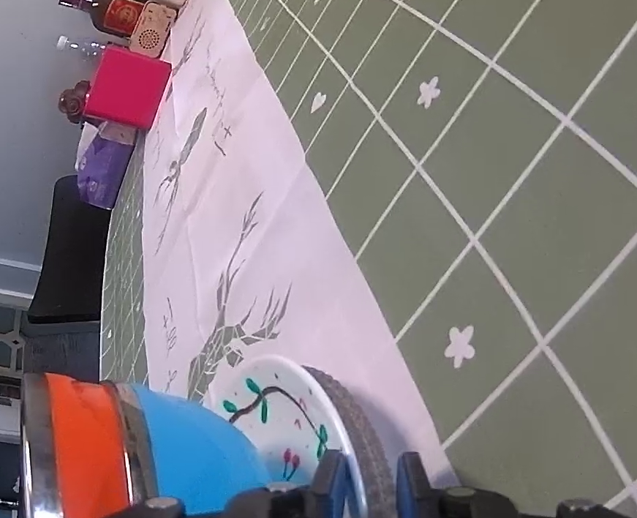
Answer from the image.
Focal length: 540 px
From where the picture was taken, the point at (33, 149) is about 1.188m away.
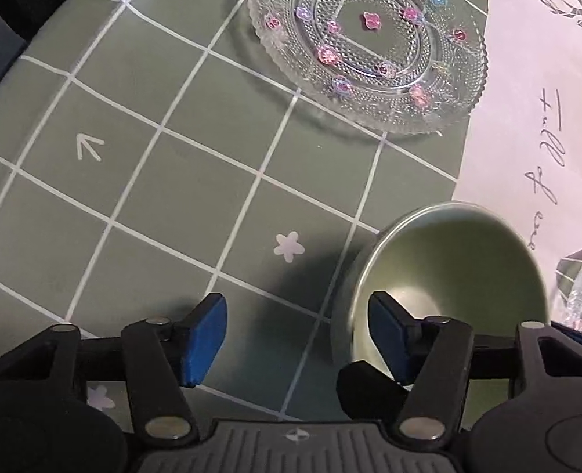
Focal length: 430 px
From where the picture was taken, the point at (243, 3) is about 0.203m away.
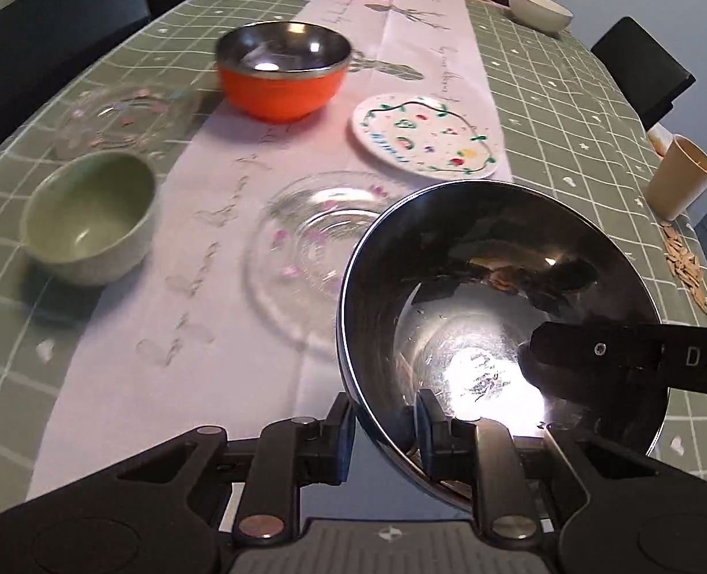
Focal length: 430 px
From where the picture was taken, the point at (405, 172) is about 0.356m away.
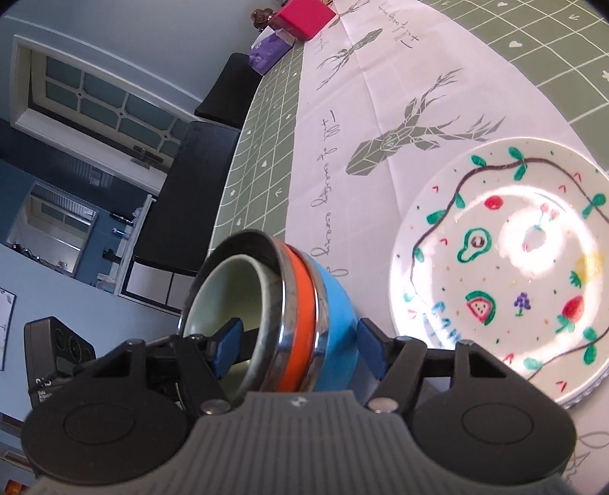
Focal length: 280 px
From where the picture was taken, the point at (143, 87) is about 1.073m away.
